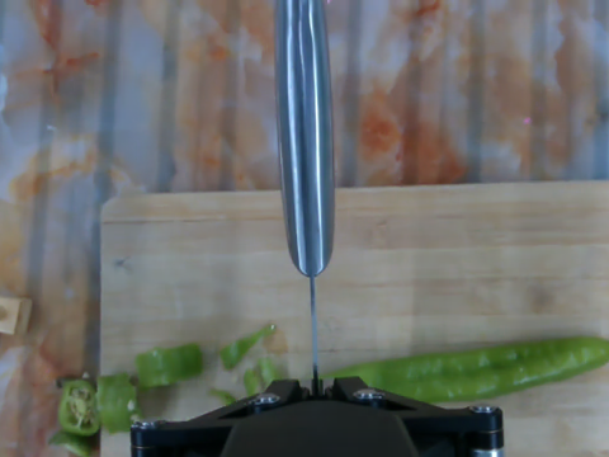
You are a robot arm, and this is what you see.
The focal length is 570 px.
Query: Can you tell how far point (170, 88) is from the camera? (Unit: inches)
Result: Approximately 15.2in.
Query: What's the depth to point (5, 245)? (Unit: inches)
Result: Approximately 15.1in.
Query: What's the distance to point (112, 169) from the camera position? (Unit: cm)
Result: Approximately 38.3cm.
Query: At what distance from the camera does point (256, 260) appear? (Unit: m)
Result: Approximately 0.355m.
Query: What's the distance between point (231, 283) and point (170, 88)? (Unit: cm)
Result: Approximately 13.8cm.
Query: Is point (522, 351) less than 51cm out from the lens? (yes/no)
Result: Yes.
